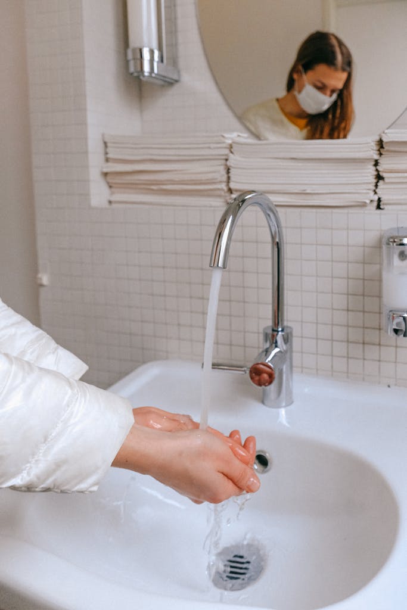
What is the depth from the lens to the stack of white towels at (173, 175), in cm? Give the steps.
Edges: (102, 169), (228, 171)
True size parallel to the image plane ≈ 25.1 cm
Apparent size = √((228 - 102)² + (171 - 169)²) = 126 px
Focal length ≈ 630 px
Depth = focal length · true size / apparent size = 630 · 25.1 / 126 = 125.5 cm
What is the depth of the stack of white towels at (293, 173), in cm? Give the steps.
Edges: (228, 173), (376, 173)
True size parallel to the image plane ≈ 26.7 cm
Apparent size = 376 - 228 = 148 px
Depth = focal length · true size / apparent size = 630 · 26.7 / 148 = 113.7 cm
